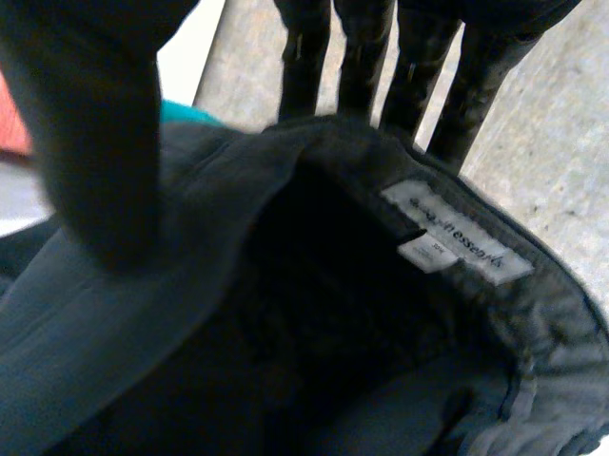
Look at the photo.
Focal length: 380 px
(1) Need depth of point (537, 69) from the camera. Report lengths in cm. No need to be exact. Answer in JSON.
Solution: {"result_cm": 47}
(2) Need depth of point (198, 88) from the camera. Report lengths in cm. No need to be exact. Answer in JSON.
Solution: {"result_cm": 82}
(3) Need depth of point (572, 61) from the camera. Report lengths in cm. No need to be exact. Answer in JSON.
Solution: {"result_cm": 45}
